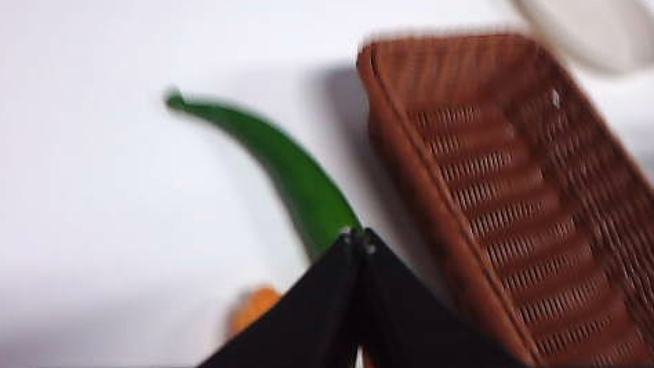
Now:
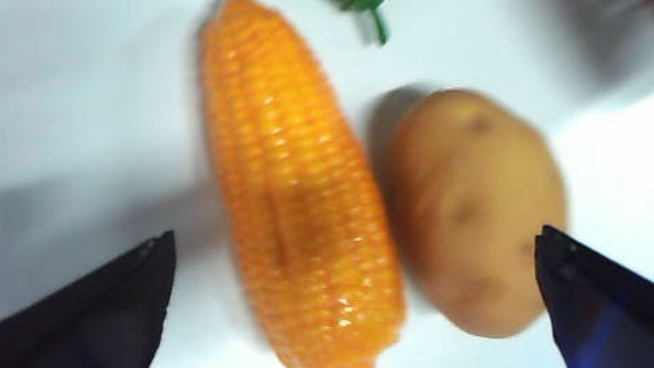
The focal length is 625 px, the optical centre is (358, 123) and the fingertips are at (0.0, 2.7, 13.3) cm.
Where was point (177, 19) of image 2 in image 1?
[212, 307]
